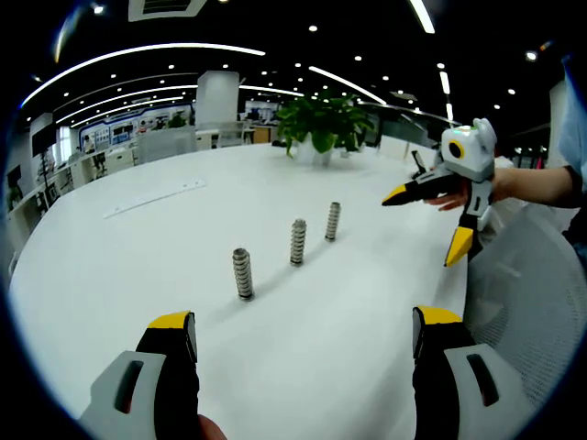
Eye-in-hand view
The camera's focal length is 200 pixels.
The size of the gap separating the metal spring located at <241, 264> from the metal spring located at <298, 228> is 6.6 centimeters.
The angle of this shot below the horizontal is 29 deg.
